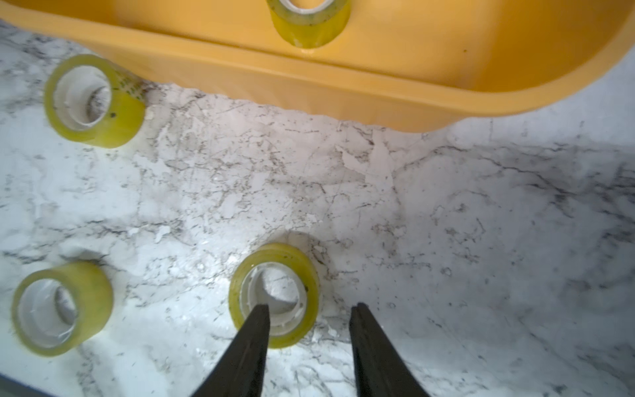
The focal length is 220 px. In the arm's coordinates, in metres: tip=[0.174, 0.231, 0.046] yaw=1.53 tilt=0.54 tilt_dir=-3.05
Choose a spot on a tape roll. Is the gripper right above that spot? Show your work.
Tape roll: pixel (275, 261)
Where the gripper would land: (315, 299)
Gap right in the picture ~ -0.023 m
Gap up in the picture ~ 0.018 m
Picture right, in the arm's axes = (cos(yaw), sin(yaw)) = (cos(1.53), sin(1.53)) = (0.041, 0.999)
Picture up, in the arm's axes = (-sin(yaw), cos(yaw)) = (-0.999, 0.041)
Move = gap right * picture right + gap up * picture up = -0.023 * (0.041, 0.999) + 0.018 * (-0.999, 0.041) = (-0.019, -0.022) m
Target = tip + move = (0.174, 0.231) + (-0.019, -0.022) = (0.155, 0.209) m
Length of the move = sqrt((-0.019)**2 + (-0.022)**2) = 0.029 m
Lined up (within 0.02 m)? 0.029 >= 0.02, so no
